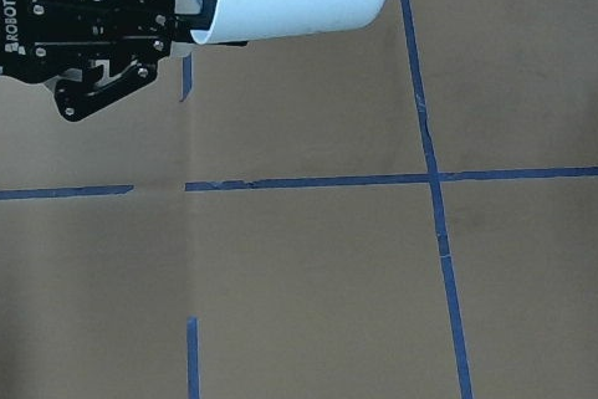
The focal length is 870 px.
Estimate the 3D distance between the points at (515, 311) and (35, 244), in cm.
46.5
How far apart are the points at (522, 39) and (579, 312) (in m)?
0.307
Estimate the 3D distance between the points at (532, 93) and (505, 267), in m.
0.198
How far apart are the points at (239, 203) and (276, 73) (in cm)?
16.1
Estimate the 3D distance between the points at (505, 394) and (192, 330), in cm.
28.9
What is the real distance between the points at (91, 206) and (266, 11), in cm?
52.0
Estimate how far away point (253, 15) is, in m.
0.386
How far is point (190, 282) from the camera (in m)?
0.840
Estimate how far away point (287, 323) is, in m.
0.823
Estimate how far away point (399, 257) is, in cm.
84.1
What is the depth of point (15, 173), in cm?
90.2
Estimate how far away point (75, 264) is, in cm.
86.1
